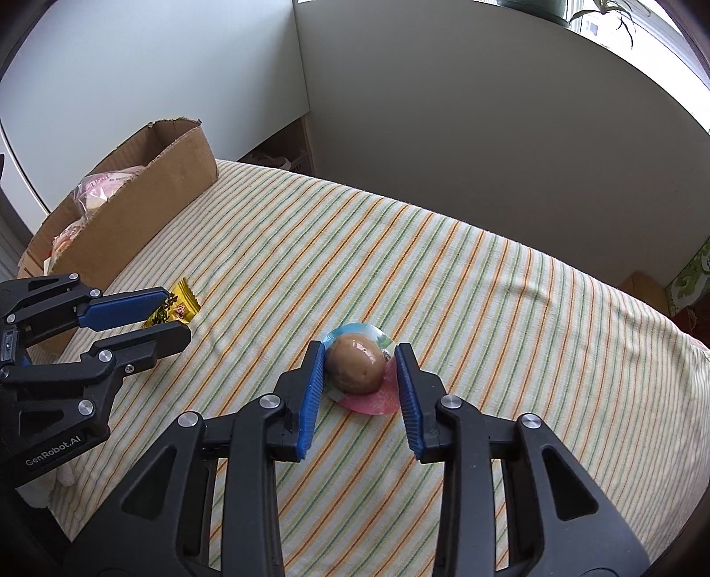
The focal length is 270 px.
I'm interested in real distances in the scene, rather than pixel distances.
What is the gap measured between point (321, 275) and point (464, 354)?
9.1 cm

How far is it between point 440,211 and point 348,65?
433mm

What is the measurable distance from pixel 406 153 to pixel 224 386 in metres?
0.618

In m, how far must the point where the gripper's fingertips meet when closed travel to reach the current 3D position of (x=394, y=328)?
0.024

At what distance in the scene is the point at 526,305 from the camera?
13.8 centimetres

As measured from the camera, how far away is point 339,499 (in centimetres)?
9.3

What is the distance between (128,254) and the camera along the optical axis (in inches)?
6.91

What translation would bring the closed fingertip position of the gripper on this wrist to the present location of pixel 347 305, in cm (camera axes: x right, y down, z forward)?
(-0.6, -2.3, 1.8)

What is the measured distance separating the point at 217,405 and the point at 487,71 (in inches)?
23.40

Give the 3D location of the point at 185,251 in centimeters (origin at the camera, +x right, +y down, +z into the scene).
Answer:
(-13.1, -2.2, 18.0)

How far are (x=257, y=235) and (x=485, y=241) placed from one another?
6.08 inches

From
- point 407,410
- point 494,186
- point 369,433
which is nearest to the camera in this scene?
point 407,410

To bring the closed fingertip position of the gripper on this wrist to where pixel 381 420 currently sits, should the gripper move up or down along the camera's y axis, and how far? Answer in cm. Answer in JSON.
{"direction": "down", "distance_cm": 2.8}

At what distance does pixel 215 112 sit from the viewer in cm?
39.4

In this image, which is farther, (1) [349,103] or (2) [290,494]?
(1) [349,103]

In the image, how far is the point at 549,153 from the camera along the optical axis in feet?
1.315

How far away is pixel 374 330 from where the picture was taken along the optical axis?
4.93 inches

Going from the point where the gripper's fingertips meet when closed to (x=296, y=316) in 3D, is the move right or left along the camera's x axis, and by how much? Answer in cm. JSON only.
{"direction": "left", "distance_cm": 3.4}

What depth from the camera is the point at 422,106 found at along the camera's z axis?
0.476 m

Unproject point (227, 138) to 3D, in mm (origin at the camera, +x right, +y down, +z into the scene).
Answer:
(-259, -286, 453)

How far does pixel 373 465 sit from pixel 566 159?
596mm

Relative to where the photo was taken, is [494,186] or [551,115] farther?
[494,186]

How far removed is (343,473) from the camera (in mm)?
100

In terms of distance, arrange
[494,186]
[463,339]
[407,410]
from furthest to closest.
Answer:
[494,186] → [463,339] → [407,410]

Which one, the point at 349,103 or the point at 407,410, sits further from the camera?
the point at 349,103

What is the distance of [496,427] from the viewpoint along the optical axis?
0.067 m

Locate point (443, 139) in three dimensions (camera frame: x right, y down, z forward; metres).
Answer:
(0.188, -0.306, 0.513)
